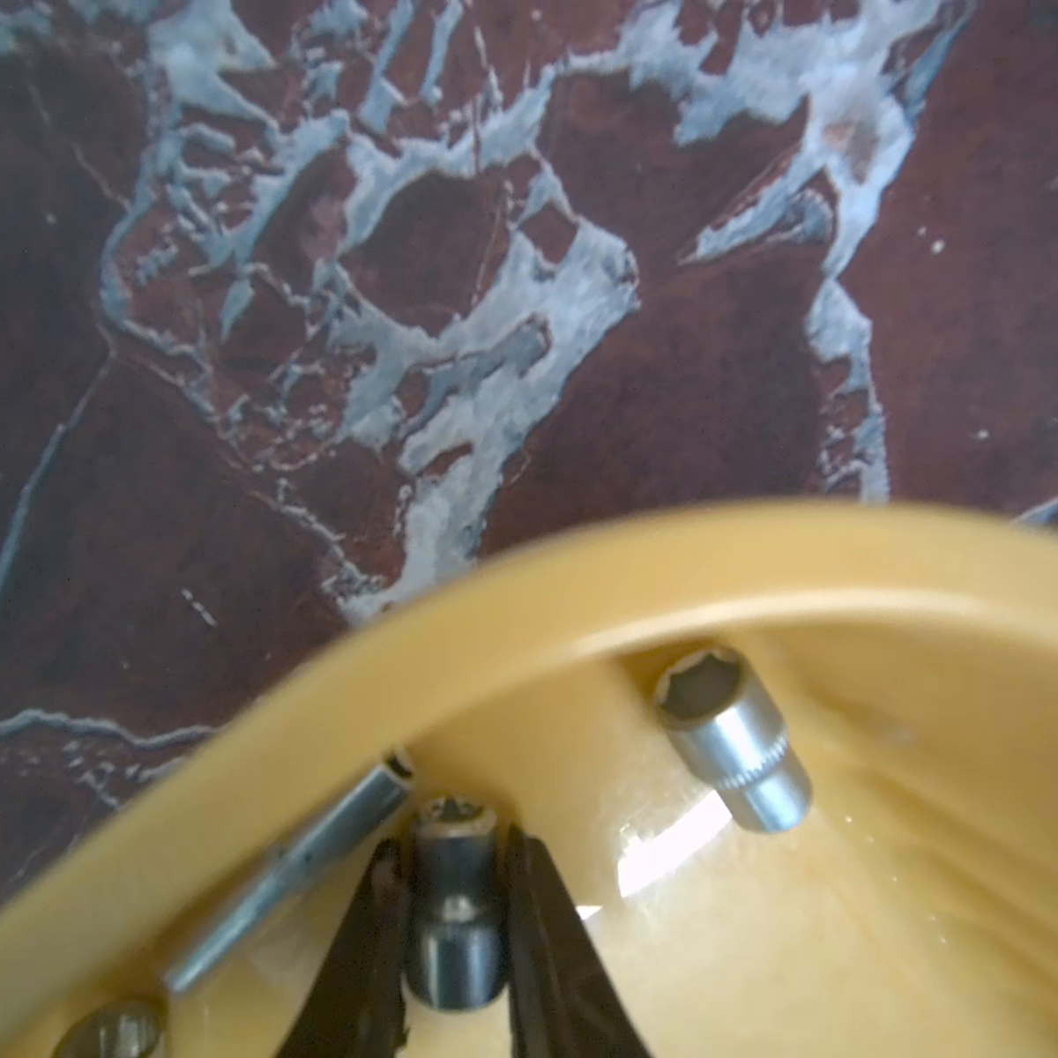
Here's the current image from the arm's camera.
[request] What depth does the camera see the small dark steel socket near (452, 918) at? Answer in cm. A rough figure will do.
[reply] 8 centimeters
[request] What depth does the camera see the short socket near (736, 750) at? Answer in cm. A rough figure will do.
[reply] 8 centimeters
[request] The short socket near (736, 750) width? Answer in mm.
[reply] 15 millimeters
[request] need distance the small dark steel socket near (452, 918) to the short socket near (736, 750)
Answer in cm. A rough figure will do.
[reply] 5 centimeters
